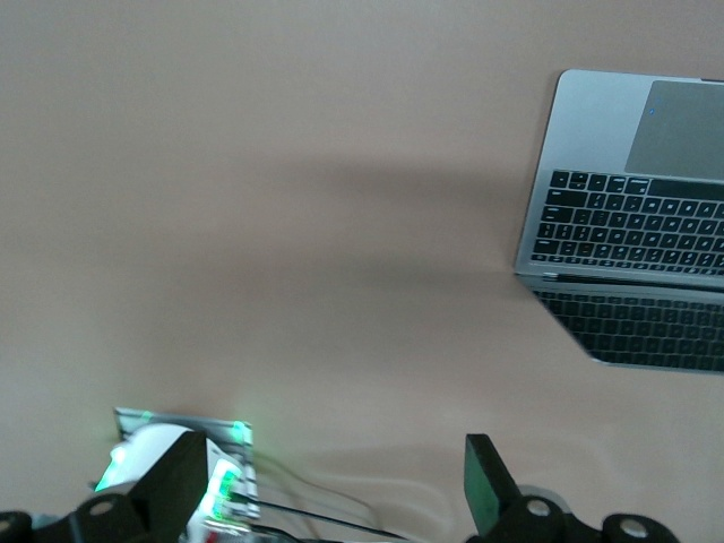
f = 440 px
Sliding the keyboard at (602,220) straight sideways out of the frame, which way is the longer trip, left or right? left
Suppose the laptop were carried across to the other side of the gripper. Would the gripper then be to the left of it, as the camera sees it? no
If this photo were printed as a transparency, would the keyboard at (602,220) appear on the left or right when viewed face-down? left
